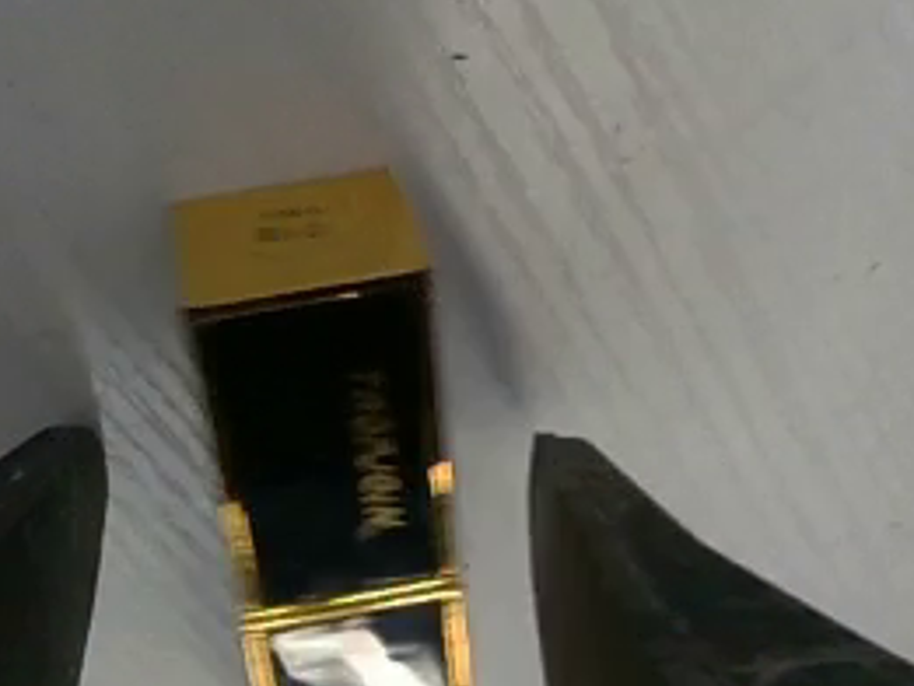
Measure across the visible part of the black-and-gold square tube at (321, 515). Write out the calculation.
Actual span ≈ 2.2 cm
Edge pixels: (227, 532), (455, 492)
Apparent span = √((455 − 227)² + (532 − 492)²) = 231 px
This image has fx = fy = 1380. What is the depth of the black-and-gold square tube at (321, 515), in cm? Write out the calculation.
Depth = focal length × actual span ÷ apparent span = 1380 × 2.2 ÷ 231 = 13.1 cm
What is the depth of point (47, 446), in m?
0.139
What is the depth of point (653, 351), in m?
0.160
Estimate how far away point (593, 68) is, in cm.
14.2
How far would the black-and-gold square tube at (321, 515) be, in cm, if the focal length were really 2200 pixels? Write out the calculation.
Depth = focal length × actual span ÷ apparent span = 2200 × 2.2 ÷ 231 = 21.0 cm
